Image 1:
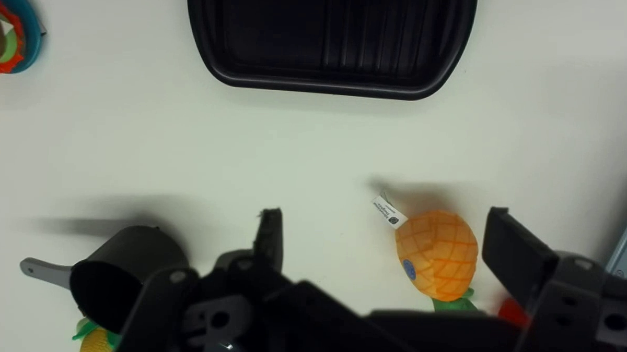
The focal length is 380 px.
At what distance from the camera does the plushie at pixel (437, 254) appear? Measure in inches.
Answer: ~15.1 inches.
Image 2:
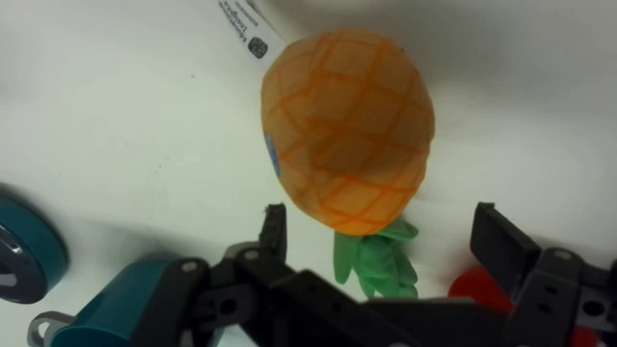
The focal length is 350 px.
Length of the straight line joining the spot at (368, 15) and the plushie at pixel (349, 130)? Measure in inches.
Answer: ~3.3 inches.
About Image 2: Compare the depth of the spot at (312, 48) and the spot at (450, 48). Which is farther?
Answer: The spot at (450, 48).
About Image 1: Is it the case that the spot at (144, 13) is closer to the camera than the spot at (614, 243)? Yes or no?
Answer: Yes.
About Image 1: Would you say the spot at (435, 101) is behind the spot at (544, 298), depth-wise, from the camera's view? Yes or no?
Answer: Yes.
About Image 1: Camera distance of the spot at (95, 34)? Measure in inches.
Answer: ~15.5 inches.
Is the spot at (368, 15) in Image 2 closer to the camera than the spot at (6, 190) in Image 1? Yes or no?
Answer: Yes.
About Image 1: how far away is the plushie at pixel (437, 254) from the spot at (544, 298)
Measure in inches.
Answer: ~11.8 inches.
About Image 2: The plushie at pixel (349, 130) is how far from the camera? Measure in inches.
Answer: ~5.6 inches.
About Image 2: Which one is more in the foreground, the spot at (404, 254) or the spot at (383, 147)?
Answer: The spot at (383, 147).
